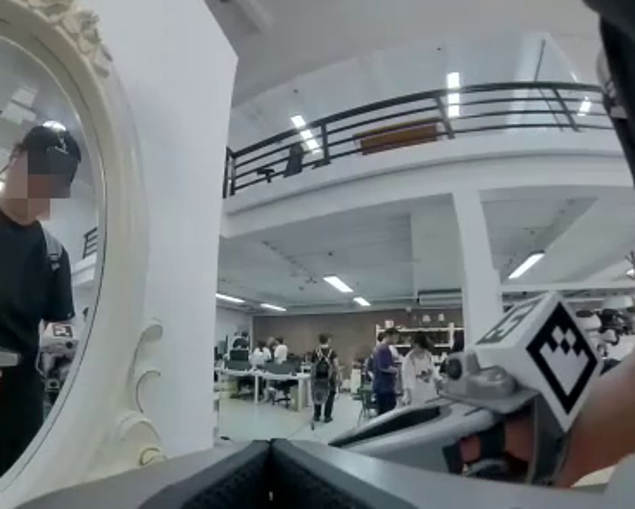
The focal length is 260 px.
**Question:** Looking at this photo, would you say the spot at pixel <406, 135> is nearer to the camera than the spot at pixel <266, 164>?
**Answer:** Yep

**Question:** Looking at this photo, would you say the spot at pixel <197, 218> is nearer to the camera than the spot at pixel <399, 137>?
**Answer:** Yep

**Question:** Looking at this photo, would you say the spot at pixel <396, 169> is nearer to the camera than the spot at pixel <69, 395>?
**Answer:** Nope

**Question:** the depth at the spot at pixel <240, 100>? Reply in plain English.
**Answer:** 381 cm, roughly.

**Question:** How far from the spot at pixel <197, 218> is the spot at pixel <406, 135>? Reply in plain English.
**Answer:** Estimated: 281 cm.

